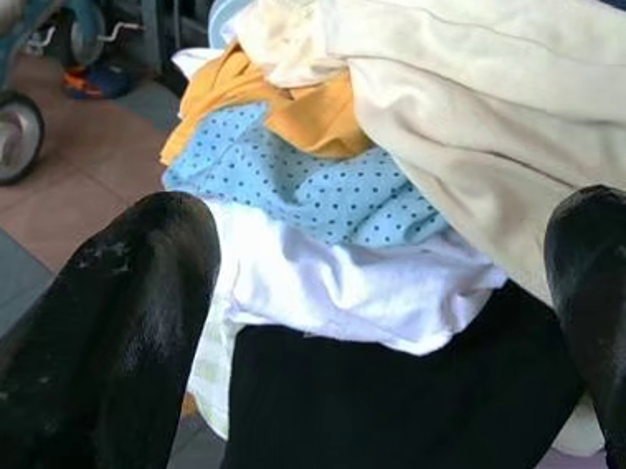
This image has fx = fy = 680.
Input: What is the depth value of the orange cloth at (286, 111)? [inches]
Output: 11.8
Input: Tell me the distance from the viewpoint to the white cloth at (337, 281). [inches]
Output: 10.5
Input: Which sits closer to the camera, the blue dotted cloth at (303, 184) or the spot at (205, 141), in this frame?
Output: blue dotted cloth at (303, 184)
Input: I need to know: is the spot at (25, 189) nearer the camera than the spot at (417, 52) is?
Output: No.
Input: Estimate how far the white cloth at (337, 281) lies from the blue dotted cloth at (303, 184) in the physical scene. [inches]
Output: 1.6
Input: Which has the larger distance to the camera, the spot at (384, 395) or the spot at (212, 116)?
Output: spot at (212, 116)
